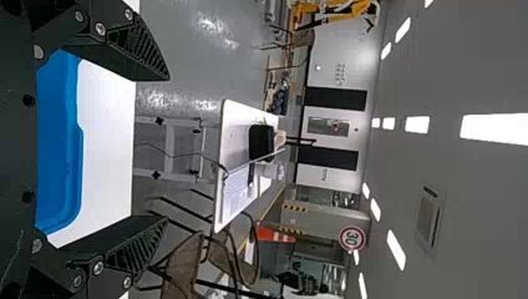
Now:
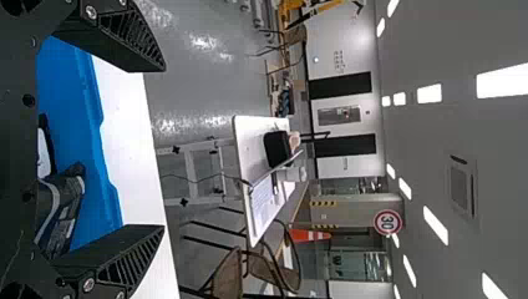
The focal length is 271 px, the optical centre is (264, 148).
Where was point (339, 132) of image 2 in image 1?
[324, 143]
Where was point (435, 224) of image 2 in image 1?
[395, 249]
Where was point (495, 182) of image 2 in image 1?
[458, 219]
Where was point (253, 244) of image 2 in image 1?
[216, 231]
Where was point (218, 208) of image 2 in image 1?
[190, 190]
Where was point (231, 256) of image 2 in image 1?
[192, 238]
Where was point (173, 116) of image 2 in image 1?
[164, 88]
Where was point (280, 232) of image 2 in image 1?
[247, 227]
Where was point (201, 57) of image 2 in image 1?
[205, 37]
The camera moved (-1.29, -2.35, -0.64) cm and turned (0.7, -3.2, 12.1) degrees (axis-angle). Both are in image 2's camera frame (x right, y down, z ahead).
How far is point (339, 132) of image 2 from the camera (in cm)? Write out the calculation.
Match in image 1: (324, 143)
Lens distortion: small
With the camera's turn undone = (324, 143) rotated by (-0.7, 3.2, -12.1) degrees = (338, 132)
Shift in x = 338 - 339 = -1 px, too small to triangulate
Depth by eye: about 802.0 cm
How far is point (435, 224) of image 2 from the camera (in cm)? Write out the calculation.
Match in image 1: (395, 249)
Lens distortion: small
With the camera's turn undone = (395, 249) rotated by (-0.7, 3.2, -12.1) degrees = (434, 224)
Shift in x = 434 - 435 = -1 px, too small to triangulate
Depth by eye: about 484.2 cm
